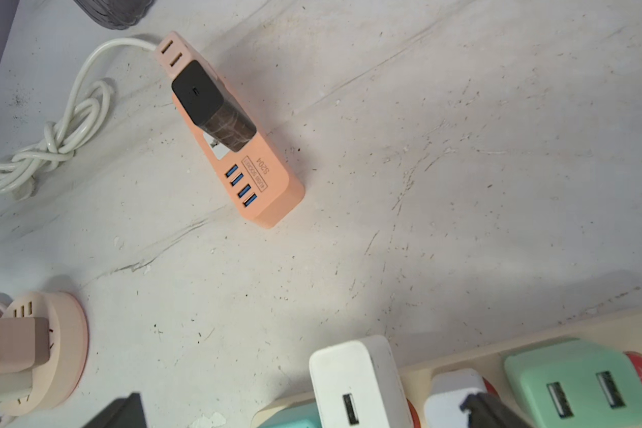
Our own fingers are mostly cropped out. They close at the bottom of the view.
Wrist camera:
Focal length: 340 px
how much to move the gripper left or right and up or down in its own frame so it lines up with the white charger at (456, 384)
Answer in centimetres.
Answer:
right by 7.4 / down by 5.2
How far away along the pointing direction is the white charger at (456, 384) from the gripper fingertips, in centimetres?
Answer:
5.3
